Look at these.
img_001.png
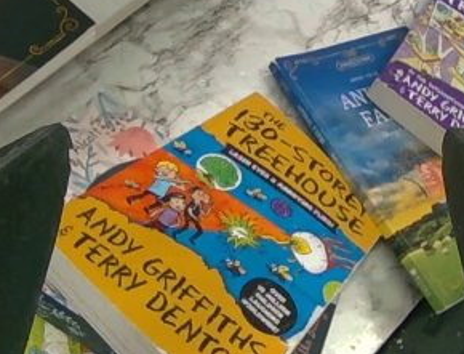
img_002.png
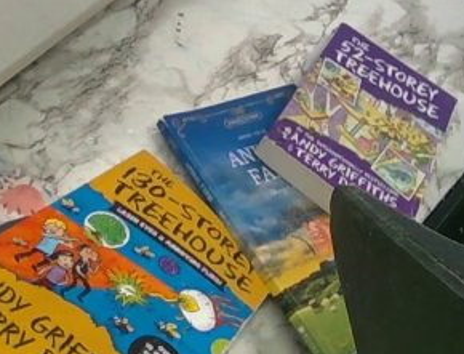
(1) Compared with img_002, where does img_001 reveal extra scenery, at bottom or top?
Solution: bottom
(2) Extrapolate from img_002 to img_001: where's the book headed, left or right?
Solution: right
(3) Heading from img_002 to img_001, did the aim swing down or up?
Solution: down
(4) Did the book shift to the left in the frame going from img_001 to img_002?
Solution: yes
